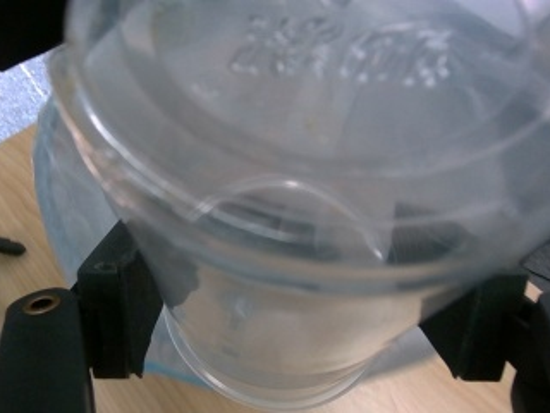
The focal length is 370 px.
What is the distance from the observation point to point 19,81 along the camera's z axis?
144.1 centimetres

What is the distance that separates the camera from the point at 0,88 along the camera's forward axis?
142.0cm

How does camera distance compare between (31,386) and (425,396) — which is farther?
(425,396)

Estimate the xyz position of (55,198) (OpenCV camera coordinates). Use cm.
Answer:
(-10.3, -0.4, 16.7)

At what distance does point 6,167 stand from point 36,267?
0.536 ft

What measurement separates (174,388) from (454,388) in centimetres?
28.0

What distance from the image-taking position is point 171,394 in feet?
1.199

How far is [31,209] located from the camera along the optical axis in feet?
1.477

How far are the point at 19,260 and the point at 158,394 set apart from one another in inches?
9.05

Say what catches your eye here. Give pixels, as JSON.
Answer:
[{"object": "clear plastic cup", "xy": [313, 198]}]

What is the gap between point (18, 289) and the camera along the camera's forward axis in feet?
1.322

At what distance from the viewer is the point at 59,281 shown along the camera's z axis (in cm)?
40.8

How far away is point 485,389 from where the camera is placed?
1.268 ft

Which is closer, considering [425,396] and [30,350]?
[30,350]

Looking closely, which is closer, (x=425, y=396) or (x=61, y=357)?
(x=61, y=357)

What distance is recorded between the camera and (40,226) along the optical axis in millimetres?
440

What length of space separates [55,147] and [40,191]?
0.093ft

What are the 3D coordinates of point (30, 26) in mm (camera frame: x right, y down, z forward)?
(-753, -554, 1086)
